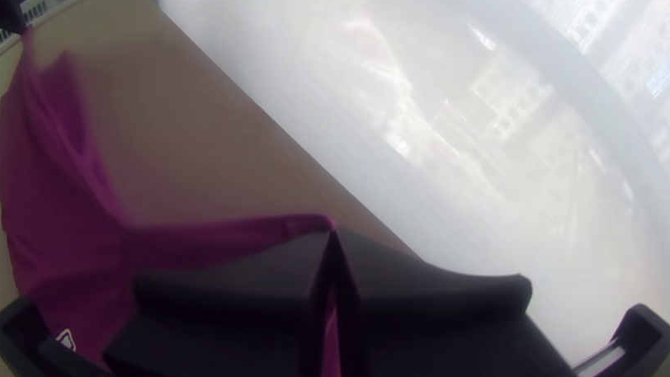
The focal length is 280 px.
What's the distance to the point at 487,20 from the camera position? Report lengths in cm. Digits only. Answer: 28
What distance is the point at 209,345 from the camera at? Report lengths in cm. Digits only. Answer: 4
which one closer to camera, the point at 539,17 or the point at 332,17? Answer: point at 539,17
Tell me the distance between the camera and the point at 500,216. Report lengths in cm. Digits only. Answer: 41
depth of the point at 181,186
Report lengths in cm. Digits only. Answer: 24
Find the distance between the point at 500,216 and the point at 332,17. Report lengths in cm. Digits only. Answer: 44
